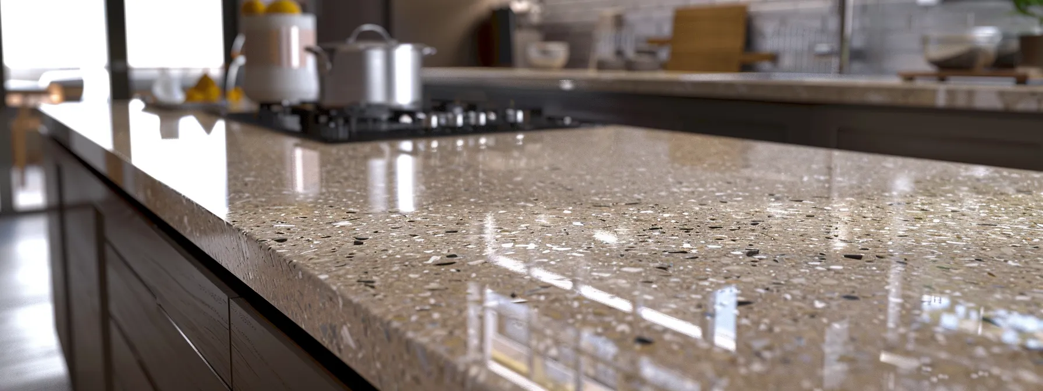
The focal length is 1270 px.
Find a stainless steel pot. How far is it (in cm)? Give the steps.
Pixel: (371, 71)
Edges: (318, 69), (419, 72)
Size in the image = √((419 − 318)² + (72 − 69)²) = 101 px
True size ≈ 23.5 cm
Distance from the camera = focal length × true size / size in the image = 1270 × 23.5 / 101 = 295.5 cm
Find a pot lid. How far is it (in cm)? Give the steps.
Pixel: (364, 44)
Edges: (319, 45), (412, 44)
Size in the image = √((412 − 319)² + (45 − 44)²) = 93 px
True size ≈ 21.6 cm
Distance from the camera = focal length × true size / size in the image = 1270 × 21.6 / 93 = 295.0 cm
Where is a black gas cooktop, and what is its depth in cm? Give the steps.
Pixel: (398, 121)
Edges: (230, 118), (586, 124)
Size in the image = √((586 − 230)² + (124 − 118)²) = 356 px
True size ≈ 76.8 cm
Distance from the camera = focal length × true size / size in the image = 1270 × 76.8 / 356 = 274.0 cm
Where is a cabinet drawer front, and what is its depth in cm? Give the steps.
Pixel: (174, 281)
Edges: (107, 200), (230, 381)
Size in the image = √((230 − 107)² + (381 − 200)²) = 219 px
True size ≈ 34.8 cm
Distance from the camera = focal length × true size / size in the image = 1270 × 34.8 / 219 = 201.8 cm
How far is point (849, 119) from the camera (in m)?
3.37
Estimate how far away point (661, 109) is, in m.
3.90
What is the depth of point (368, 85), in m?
2.95
